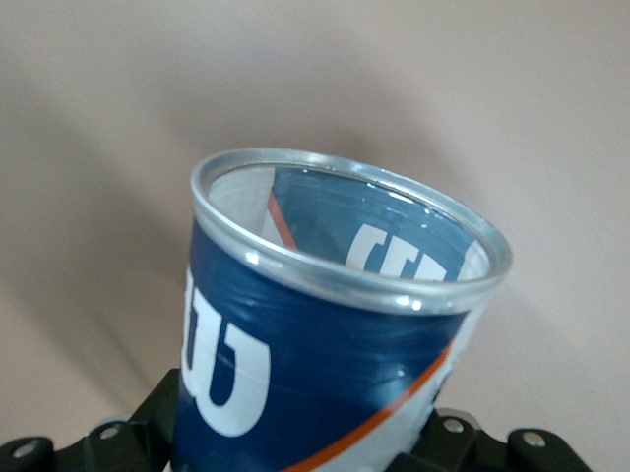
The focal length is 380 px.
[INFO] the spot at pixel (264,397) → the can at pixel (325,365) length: 18 millimeters
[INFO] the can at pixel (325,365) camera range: 89 millimeters
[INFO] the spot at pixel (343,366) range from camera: 89 millimeters
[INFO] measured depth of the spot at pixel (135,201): 211 millimeters
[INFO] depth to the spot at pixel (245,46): 186 millimeters
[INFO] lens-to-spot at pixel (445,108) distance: 173 millimeters
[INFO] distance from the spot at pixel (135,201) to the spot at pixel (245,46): 102 millimeters
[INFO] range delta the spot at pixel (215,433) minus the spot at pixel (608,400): -79 millimeters
